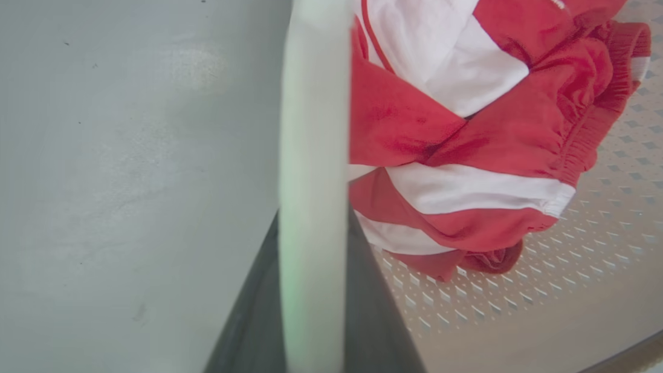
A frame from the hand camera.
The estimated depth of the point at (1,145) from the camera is 17.7 cm.
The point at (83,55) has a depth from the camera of 17.2 cm.
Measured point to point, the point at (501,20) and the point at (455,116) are 7.8 cm apart.
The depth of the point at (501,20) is 19.5 cm.
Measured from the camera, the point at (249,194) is 22.5 cm away.
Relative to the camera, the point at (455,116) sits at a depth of 18.7 cm.
